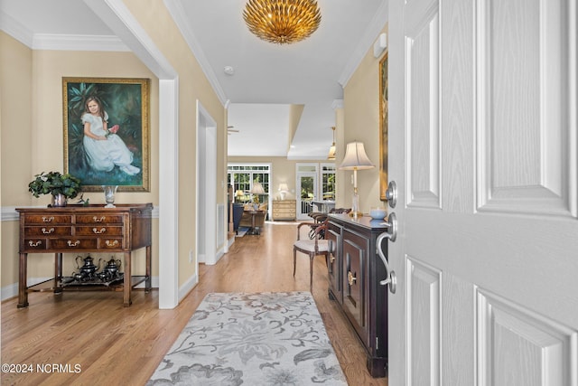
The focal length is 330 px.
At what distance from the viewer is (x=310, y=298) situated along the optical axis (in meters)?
3.02

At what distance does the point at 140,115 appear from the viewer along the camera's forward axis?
11.0ft

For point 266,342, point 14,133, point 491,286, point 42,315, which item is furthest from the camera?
point 14,133

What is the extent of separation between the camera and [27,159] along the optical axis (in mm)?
3268

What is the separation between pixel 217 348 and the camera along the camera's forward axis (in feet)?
6.70

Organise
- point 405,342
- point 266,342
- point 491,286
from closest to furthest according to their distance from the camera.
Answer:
point 491,286 → point 405,342 → point 266,342

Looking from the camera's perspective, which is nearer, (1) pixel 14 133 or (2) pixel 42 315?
(2) pixel 42 315

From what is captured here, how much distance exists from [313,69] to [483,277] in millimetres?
3856

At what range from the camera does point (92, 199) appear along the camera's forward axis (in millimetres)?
3377

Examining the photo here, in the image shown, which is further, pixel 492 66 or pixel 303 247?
pixel 303 247

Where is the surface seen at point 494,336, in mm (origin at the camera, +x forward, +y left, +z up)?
(576, -364, -254)

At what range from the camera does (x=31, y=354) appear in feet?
6.46

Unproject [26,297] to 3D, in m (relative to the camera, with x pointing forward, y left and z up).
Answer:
(2.85, 2.30, -0.92)

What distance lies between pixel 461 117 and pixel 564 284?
37 cm

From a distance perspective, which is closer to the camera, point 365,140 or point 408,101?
point 408,101

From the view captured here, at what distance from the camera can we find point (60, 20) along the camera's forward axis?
9.99ft

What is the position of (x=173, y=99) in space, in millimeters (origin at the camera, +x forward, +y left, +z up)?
(2807, 993, 803)

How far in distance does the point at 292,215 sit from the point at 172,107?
33.1 ft

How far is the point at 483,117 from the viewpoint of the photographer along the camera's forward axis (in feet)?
2.02

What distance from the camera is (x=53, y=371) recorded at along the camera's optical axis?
1791mm

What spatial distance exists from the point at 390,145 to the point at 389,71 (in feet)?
0.79

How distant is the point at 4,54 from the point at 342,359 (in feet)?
12.7

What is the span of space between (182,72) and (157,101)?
1.74 ft
